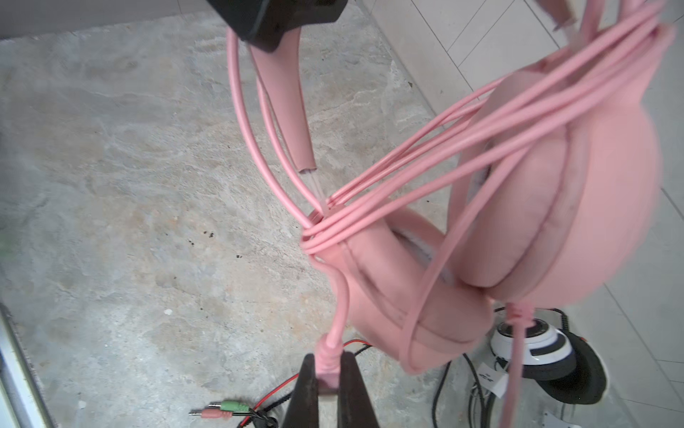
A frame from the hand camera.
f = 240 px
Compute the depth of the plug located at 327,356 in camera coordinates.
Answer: It's roughly 8.4 centimeters from the lens.
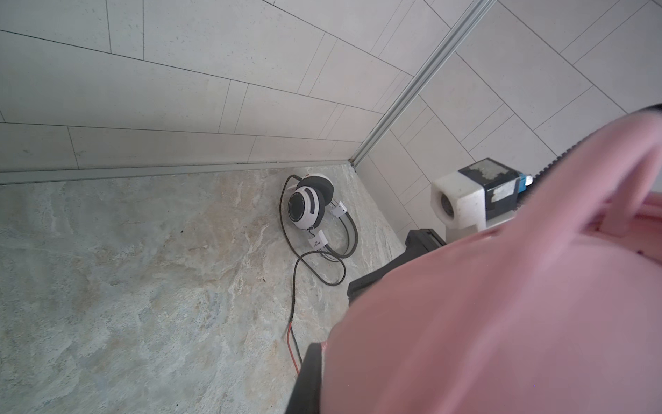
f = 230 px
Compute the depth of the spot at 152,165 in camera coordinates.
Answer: It's roughly 48.7 centimeters from the lens.
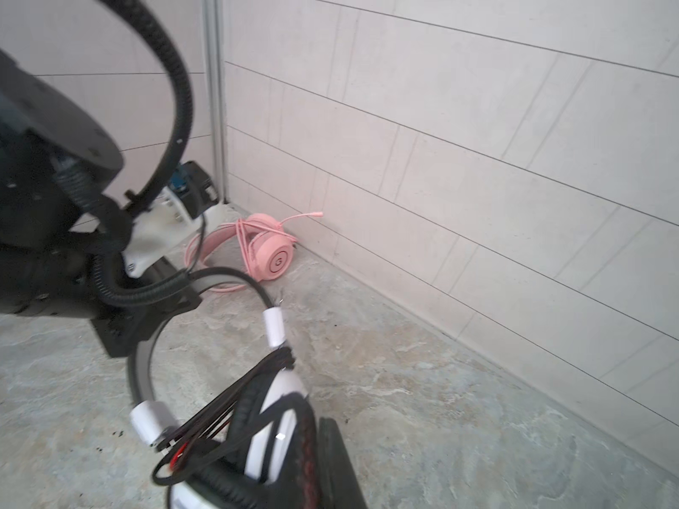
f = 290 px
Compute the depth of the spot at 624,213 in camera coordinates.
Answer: It's roughly 43.3 centimeters from the lens.
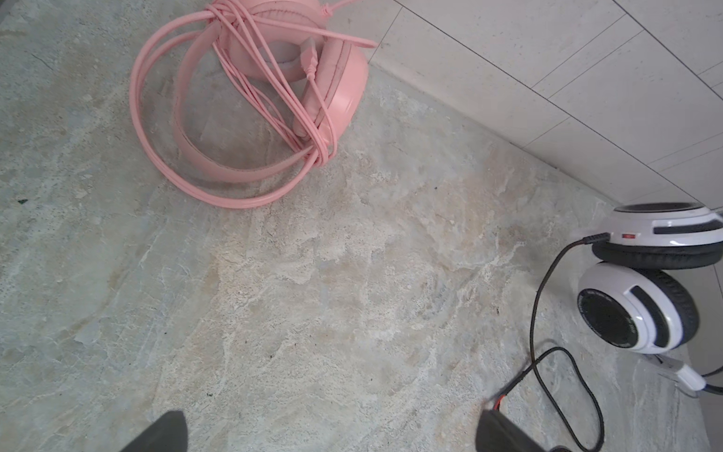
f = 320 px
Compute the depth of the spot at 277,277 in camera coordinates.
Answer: It's roughly 30.7 centimeters from the lens.
